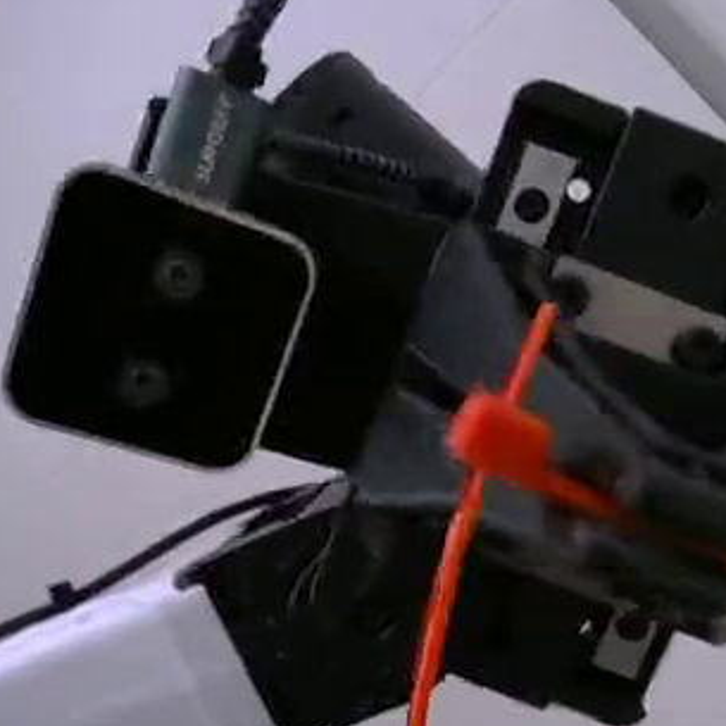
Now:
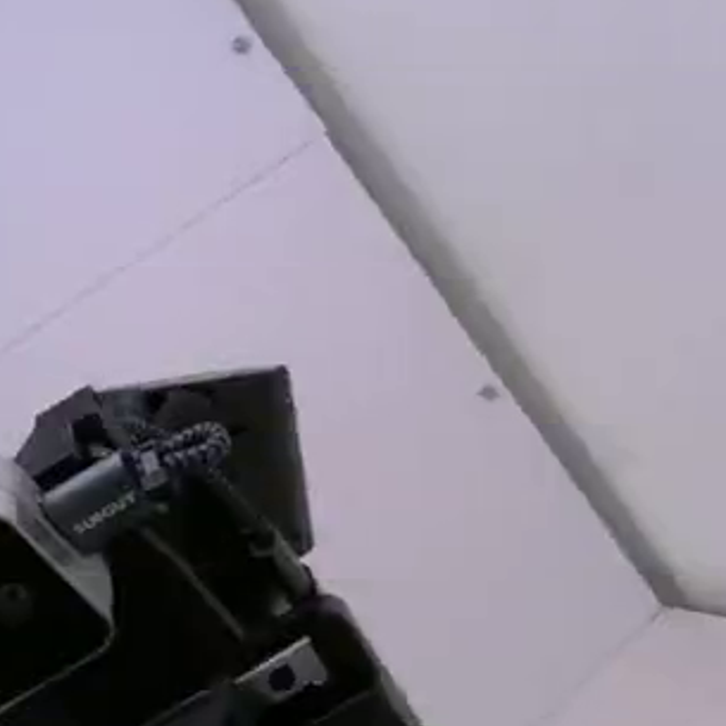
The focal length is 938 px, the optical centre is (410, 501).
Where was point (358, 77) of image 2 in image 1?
out of view
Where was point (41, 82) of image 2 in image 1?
out of view
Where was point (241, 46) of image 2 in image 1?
out of view
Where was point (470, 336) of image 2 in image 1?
out of view
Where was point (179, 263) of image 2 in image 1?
hidden
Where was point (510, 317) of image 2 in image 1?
out of view
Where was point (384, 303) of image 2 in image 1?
hidden
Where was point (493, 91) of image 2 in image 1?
out of view
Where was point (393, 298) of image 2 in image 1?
hidden
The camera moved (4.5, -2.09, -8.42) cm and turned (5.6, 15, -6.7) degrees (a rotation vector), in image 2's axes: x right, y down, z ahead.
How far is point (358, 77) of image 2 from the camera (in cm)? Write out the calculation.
In image 1: out of view, so can't triangulate
Depth ≈ 86.9 cm
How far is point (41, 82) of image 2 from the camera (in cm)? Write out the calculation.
In image 1: out of view, so can't triangulate
Depth ≈ 83.3 cm
